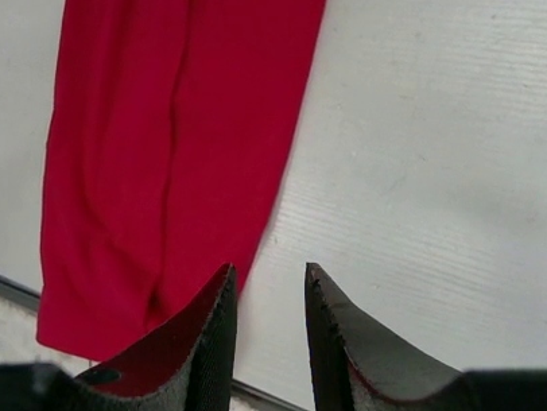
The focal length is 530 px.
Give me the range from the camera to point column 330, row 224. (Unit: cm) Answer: Looks like 33.0 centimeters.
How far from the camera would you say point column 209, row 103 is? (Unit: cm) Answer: Point column 209, row 103 sits about 35.2 centimeters away.
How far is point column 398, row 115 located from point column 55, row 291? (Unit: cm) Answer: Approximately 29.5 centimeters.
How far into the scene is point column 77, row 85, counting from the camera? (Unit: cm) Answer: Estimated at 39.9 centimeters.
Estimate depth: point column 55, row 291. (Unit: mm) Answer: I'd say 420 millimeters.
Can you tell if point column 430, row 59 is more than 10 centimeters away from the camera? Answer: yes
